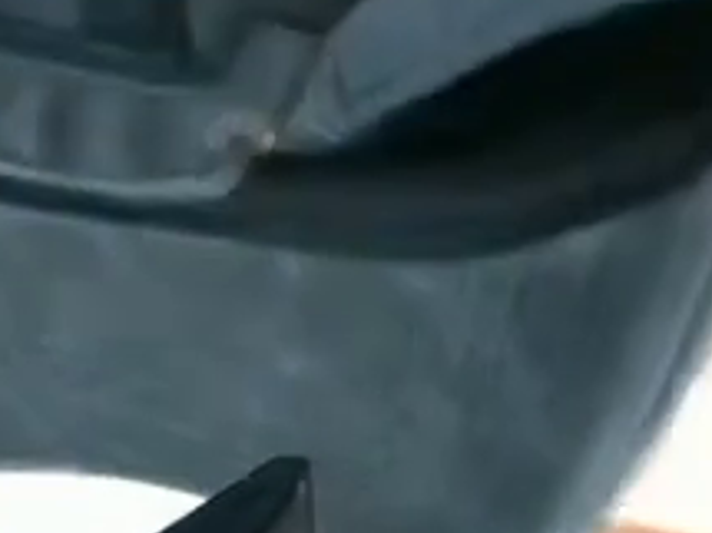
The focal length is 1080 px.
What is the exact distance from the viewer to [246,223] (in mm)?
168

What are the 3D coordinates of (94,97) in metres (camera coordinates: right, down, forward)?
(-0.037, -0.024, 0.163)

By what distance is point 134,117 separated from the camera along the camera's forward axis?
6.39 inches

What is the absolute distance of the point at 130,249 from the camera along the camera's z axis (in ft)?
0.592

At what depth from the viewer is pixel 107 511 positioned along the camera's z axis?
0.780 ft

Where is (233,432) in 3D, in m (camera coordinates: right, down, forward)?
(-0.022, 0.031, 0.207)

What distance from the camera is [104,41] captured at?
0.533 ft

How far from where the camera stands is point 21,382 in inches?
8.25

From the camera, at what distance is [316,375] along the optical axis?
192 millimetres

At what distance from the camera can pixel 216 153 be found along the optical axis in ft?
0.520

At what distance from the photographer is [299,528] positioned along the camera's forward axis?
95 mm

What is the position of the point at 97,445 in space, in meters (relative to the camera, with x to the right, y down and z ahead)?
(-0.049, 0.035, 0.217)

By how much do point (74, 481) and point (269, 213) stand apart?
0.097m
